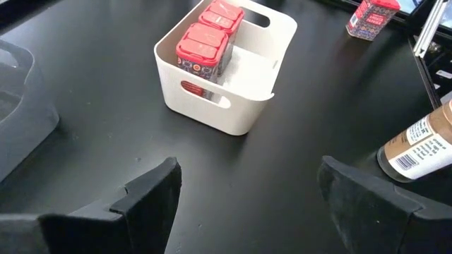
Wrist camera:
the move, not forward, that aims the claw at the red blocky spice tin at 203,43, in inches? Reply in plain English.
Answer: Depth aside, aligning with the red blocky spice tin at 203,43 needs a move of 1.5 inches left and 2.3 inches up.
How far forward, along the gripper's axis, is the red blocky spice tin at 203,43 from the tips of the jaws, in inches? Reply in plain English.
Answer: Looking down the gripper's axis, the fingertips are behind the red blocky spice tin at 203,43 by 7.0 inches.
